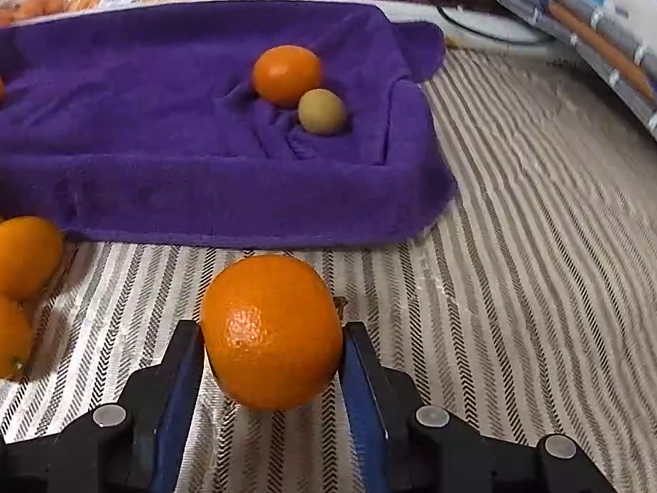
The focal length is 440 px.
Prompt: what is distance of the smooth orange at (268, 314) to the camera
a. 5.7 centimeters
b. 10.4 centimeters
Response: b

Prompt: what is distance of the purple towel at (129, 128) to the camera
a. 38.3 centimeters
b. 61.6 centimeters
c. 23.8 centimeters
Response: c

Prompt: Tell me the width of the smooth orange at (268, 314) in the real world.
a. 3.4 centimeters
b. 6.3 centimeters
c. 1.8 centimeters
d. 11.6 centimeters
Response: a

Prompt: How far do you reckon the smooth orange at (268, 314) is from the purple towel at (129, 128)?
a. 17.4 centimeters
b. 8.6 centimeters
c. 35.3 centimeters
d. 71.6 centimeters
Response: a

